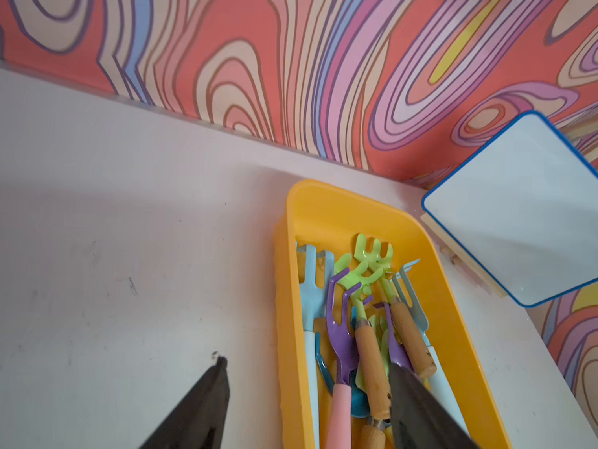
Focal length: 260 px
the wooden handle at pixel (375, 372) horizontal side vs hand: right
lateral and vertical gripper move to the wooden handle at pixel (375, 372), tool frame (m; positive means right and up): (0.069, -0.146)
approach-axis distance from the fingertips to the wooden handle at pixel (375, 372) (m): 0.112
